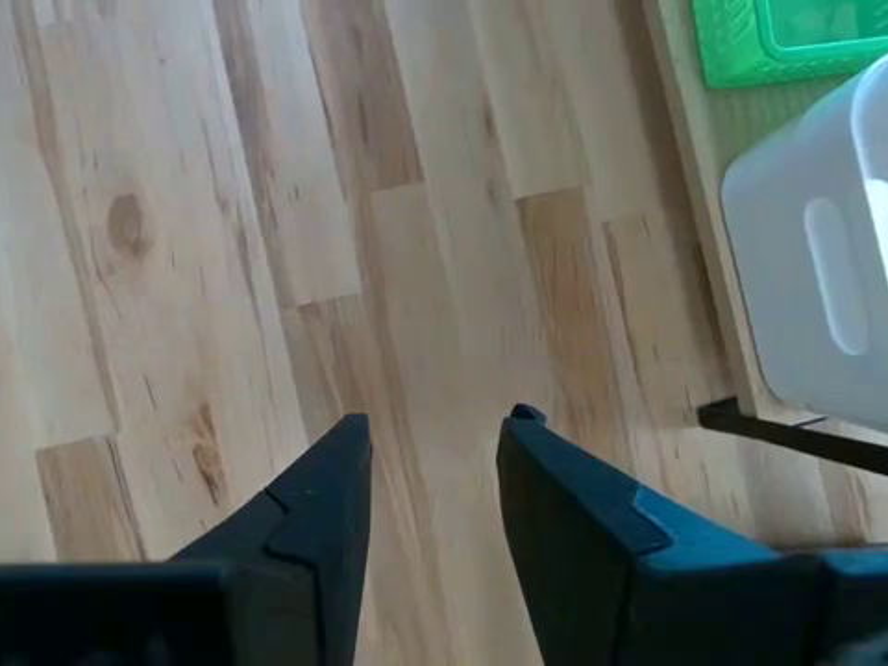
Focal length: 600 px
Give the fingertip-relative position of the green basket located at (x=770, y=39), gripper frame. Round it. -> right by 15 cm; up by 8 cm; forward by 18 cm
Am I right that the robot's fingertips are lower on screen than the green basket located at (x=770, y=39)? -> yes
